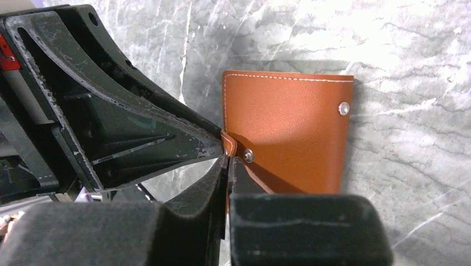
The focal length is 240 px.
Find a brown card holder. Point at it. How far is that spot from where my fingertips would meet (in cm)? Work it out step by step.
Where the fingertips would meet: at (230, 162), depth ≈ 14.9 cm
Brown card holder: at (285, 108), depth ≈ 12.7 cm
Forward = object depth - fingertip depth = 12.7 - 14.9 = -2.2 cm
Right of the fingertips ≈ 3.0 cm
Down from the fingertips ≈ -3.1 cm
Straight-line distance = √(forward² + right² + down²) = √((-2.2)² + 3.0² + (-3.1)²) = 4.8 cm
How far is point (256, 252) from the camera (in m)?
0.029
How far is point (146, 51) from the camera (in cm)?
25.0
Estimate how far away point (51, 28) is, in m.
0.108
